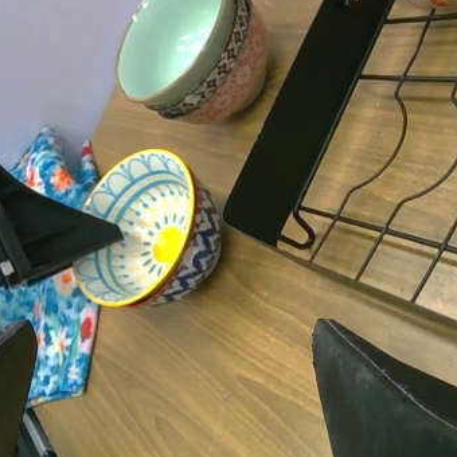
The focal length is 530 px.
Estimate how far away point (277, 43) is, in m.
0.446
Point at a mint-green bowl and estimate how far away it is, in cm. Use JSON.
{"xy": [179, 31], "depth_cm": 44.0}
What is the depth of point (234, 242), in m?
0.410
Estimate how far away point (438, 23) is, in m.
0.326
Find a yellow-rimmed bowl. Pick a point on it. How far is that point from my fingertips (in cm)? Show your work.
Where the fingertips would meet: pixel (171, 333), depth ≈ 14.9 cm
Yellow-rimmed bowl: pixel (149, 194), depth ≈ 43.2 cm
Ahead = object depth - fingertip depth = 43.2 - 14.9 = 28.3 cm
Right of the fingertips ≈ -2.9 cm
Down from the fingertips ≈ -7.6 cm
Distance = sqrt(ahead^2 + right^2 + down^2) = sqrt(28.3^2 + (-2.9)^2 + (-7.6)^2) = 29.4 cm
